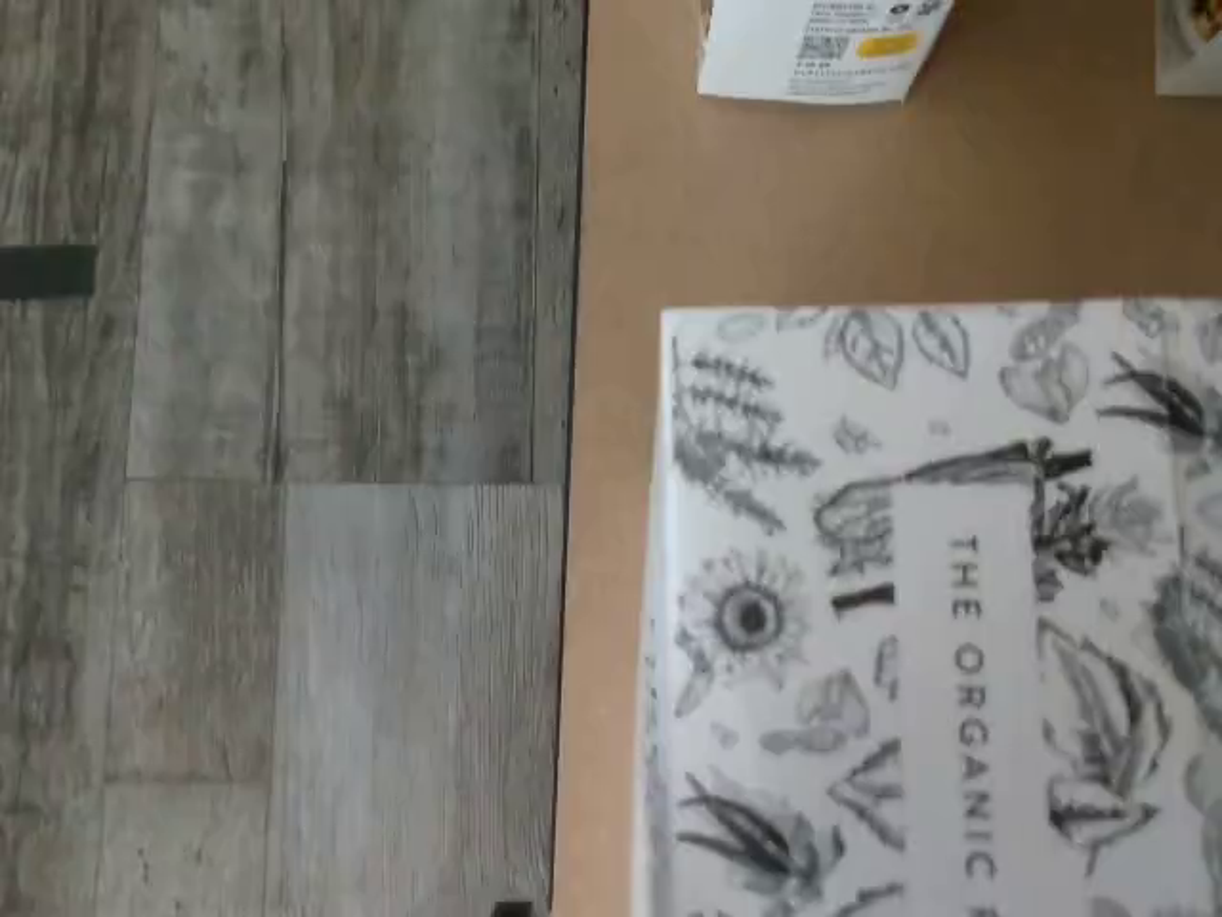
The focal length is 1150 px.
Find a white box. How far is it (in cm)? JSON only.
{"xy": [821, 52], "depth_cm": 29.2}
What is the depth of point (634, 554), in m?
0.309
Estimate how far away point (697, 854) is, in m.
0.123
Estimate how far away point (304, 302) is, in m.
0.394
